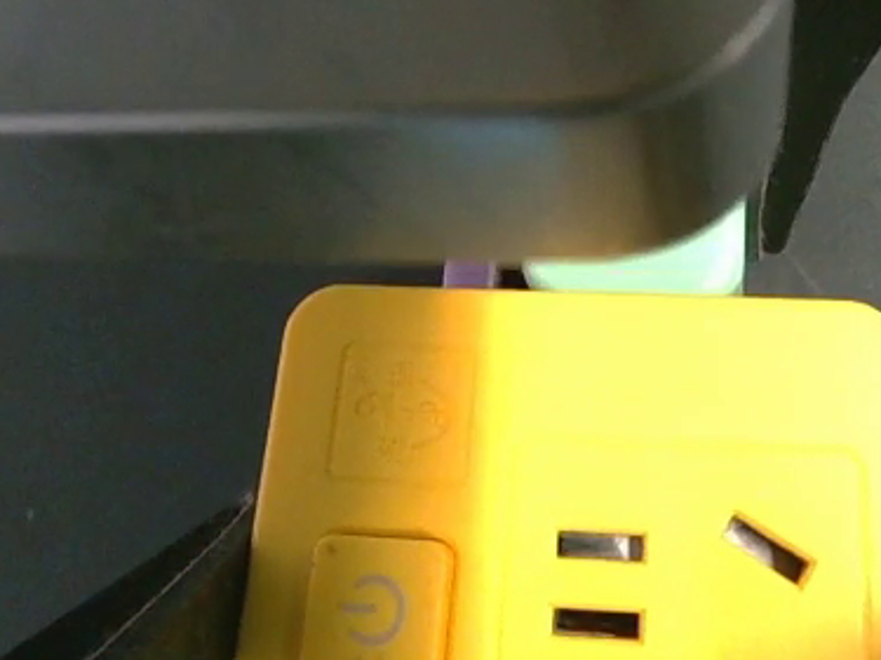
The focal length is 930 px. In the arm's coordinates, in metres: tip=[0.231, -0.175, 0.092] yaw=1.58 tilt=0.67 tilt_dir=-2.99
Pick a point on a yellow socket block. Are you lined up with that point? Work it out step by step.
Yellow socket block: pixel (586, 543)
Spot straight below the gripper: (576, 562)
Offset right in the image ≈ 0.003 m
Offset up in the image ≈ 0.003 m
Image right, in the arm's axes = (cos(yaw), sin(yaw)) = (cos(1.58), sin(1.58)) = (-0.009, 1.000)
Image up, in the arm's axes = (-sin(yaw), cos(yaw)) = (-1.000, -0.009)
Move = offset right * image right + offset up * image up = 0.003 * (-0.009, 1.000) + 0.003 * (-1.000, -0.009) = (-0.003, 0.003) m
New position = tip + move = (0.231, -0.175) + (-0.003, 0.003) = (0.228, -0.172) m
Length of the move = sqrt((-0.003)^2 + 0.003^2) = 0.004 m
Lined up (within 0.02 m)? 0.004 < 0.02, so yes
